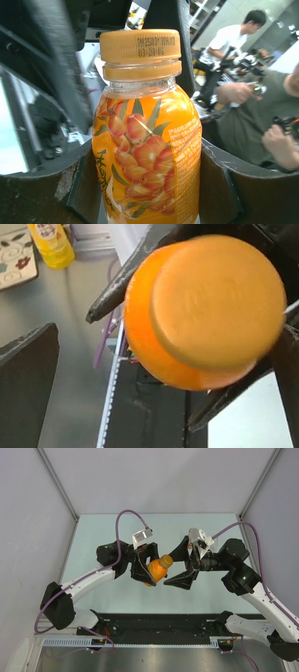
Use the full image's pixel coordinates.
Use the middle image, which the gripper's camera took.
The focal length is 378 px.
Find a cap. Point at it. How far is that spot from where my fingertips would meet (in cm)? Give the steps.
Where the fingertips would meet: at (164, 328), depth ≈ 14.9 cm
Cap: at (216, 305), depth ≈ 11.3 cm
Ahead = object depth − fingertip depth = 11.3 − 14.9 = -3.6 cm
Right of the fingertips ≈ 1.6 cm
Down from the fingertips ≈ -1.1 cm
Total distance = √(ahead² + right² + down²) = √((-3.6)² + 1.6² + (-1.1)²) = 4.1 cm
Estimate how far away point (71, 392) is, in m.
0.627
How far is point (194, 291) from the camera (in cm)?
11.3
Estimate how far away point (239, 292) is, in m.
0.114
